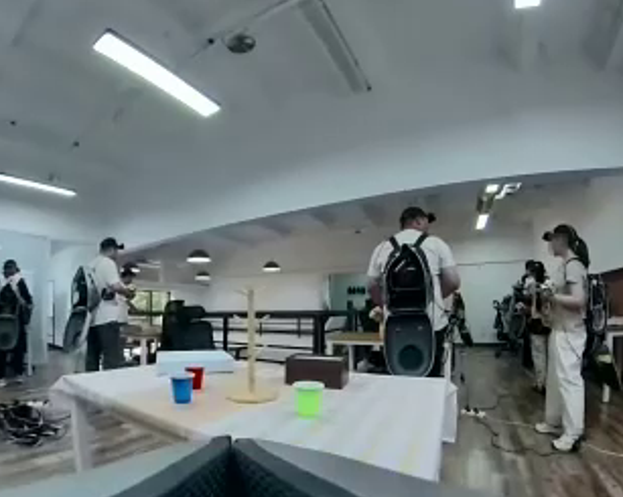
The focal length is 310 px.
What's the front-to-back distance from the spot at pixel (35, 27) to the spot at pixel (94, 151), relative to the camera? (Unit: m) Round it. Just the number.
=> 2.4
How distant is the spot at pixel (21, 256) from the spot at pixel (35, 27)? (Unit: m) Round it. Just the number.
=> 4.0
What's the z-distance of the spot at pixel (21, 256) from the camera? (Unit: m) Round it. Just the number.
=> 4.0
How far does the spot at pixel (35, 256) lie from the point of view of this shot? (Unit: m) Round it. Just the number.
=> 4.2
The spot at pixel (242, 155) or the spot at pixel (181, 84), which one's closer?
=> spot at pixel (181, 84)
